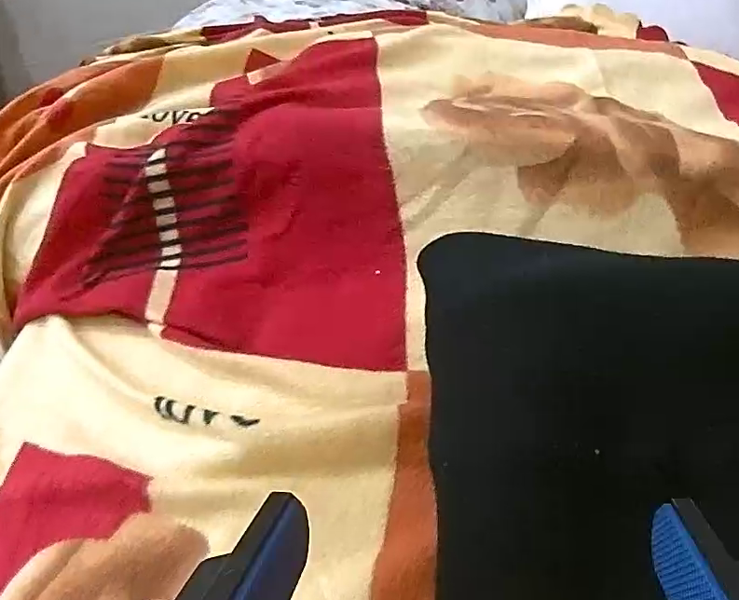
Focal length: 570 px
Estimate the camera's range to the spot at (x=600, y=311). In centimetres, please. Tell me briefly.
16.9cm from the camera.

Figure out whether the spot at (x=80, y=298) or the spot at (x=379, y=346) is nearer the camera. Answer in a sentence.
That's the spot at (x=379, y=346).

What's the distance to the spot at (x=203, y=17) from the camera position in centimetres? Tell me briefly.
Close to 78.5cm.

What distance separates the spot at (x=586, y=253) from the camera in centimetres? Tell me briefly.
Estimated at 19.2cm.

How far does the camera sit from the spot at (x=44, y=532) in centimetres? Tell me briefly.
Close to 20.0cm.

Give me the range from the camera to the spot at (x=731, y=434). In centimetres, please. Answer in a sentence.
The spot at (x=731, y=434) sits about 15.3cm away.

